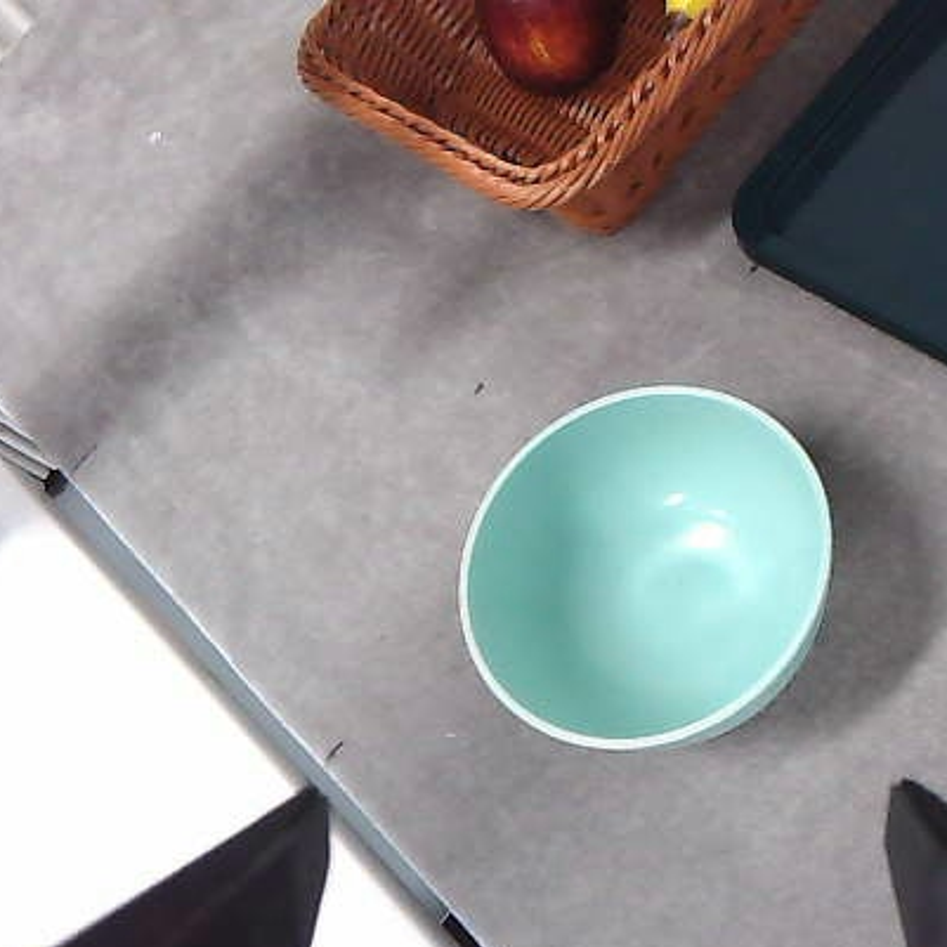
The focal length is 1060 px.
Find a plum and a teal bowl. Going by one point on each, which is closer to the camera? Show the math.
Plum: at (551, 36), depth: about 44.8 cm
Teal bowl: at (650, 570), depth: about 37.5 cm
Depths: 37.5 < 44.8
Closer: teal bowl
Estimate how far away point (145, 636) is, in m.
0.46
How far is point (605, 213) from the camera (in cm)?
43.2
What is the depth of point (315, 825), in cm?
11.7
